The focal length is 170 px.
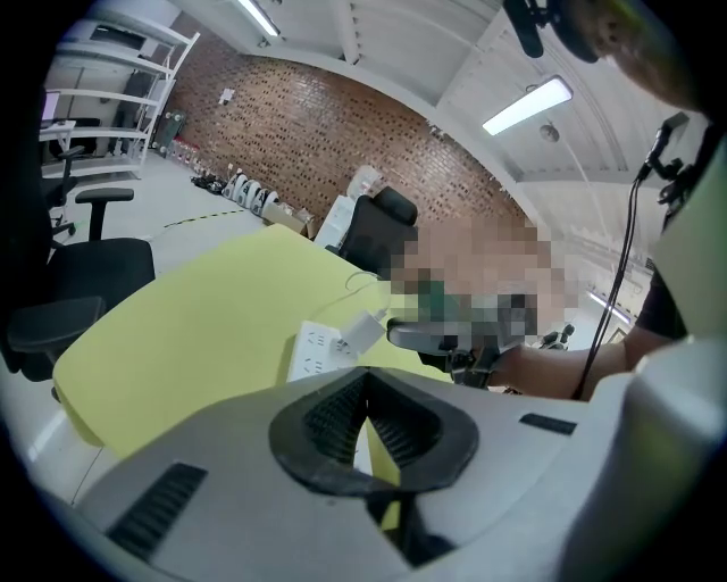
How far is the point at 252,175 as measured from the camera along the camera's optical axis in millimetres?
2163

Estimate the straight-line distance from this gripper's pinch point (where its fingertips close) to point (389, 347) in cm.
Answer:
26.2

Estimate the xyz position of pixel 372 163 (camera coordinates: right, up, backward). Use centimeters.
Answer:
(8.8, 169.7, -209.2)

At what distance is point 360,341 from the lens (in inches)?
9.45

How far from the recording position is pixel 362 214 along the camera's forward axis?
1.120 meters

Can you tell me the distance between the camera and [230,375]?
5.73 inches

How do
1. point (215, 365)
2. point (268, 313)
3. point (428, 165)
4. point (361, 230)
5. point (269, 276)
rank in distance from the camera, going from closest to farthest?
point (215, 365) < point (268, 313) < point (269, 276) < point (361, 230) < point (428, 165)

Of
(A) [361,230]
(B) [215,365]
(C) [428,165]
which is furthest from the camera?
(C) [428,165]

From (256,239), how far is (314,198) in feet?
7.633

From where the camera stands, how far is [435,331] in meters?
0.205

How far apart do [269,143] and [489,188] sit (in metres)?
3.403

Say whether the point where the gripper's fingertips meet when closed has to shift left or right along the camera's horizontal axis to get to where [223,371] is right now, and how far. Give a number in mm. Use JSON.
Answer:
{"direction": "left", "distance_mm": 163}

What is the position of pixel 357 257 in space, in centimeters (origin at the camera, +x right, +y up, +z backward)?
(-6.0, 20.0, -122.0)

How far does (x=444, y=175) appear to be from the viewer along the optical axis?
6.853 feet

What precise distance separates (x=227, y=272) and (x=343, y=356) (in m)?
0.242

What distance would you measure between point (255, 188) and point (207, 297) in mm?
2681

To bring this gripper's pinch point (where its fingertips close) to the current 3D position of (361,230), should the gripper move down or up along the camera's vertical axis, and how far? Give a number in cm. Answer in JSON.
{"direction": "up", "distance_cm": 43.3}

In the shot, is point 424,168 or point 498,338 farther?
point 424,168

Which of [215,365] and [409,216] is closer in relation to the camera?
[215,365]

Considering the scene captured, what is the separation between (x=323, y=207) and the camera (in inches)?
93.66

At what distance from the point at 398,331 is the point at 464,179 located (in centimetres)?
283.4

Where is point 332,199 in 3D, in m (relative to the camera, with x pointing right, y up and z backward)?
(-0.485, 1.249, -2.325)

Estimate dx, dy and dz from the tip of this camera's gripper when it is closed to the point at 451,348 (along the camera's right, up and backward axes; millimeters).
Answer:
(102, -28, -89)

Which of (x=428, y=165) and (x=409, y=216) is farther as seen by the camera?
(x=428, y=165)

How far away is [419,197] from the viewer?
7.379 feet

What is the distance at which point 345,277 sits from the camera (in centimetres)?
49.9
